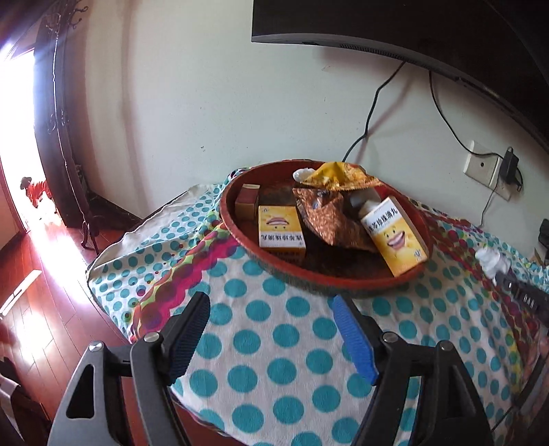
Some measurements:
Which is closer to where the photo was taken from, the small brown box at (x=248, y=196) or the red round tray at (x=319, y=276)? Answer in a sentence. Between the small brown box at (x=248, y=196) and the red round tray at (x=319, y=276), the lens is nearest to the red round tray.
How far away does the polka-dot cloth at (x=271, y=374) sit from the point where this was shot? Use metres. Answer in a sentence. In this image, the depth of the polka-dot cloth at (x=271, y=374) is roughly 0.150 m.
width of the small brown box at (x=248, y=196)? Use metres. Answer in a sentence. Edge to edge, the small brown box at (x=248, y=196) spans 0.032 m.
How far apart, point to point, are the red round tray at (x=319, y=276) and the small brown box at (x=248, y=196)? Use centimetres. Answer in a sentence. From the red round tray at (x=319, y=276) to the small brown box at (x=248, y=196) it is 17.3 cm.
